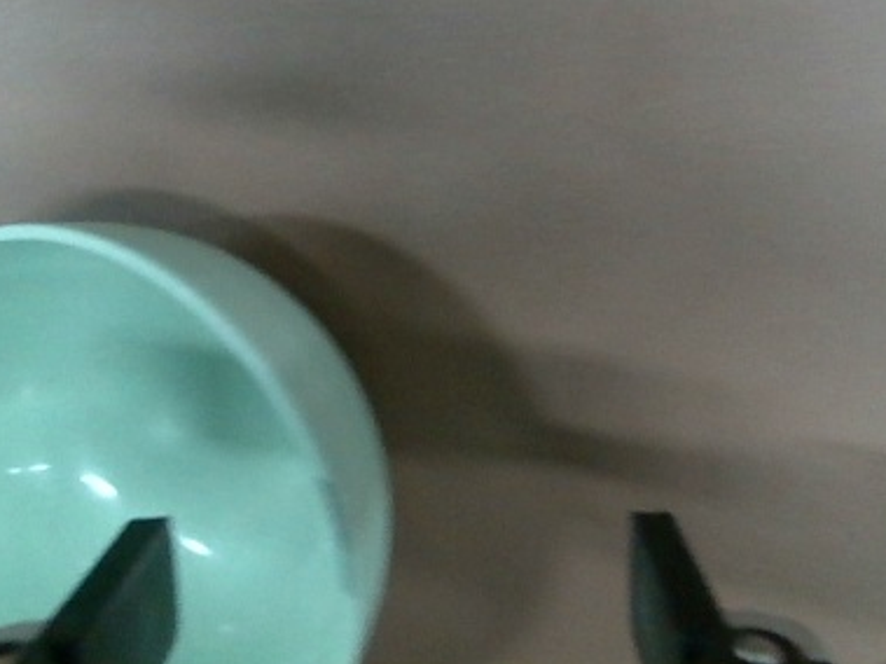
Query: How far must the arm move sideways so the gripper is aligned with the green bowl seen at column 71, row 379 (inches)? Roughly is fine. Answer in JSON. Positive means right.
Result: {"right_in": -4}
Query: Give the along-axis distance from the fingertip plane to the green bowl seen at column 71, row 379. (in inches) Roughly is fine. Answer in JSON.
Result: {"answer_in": 3}
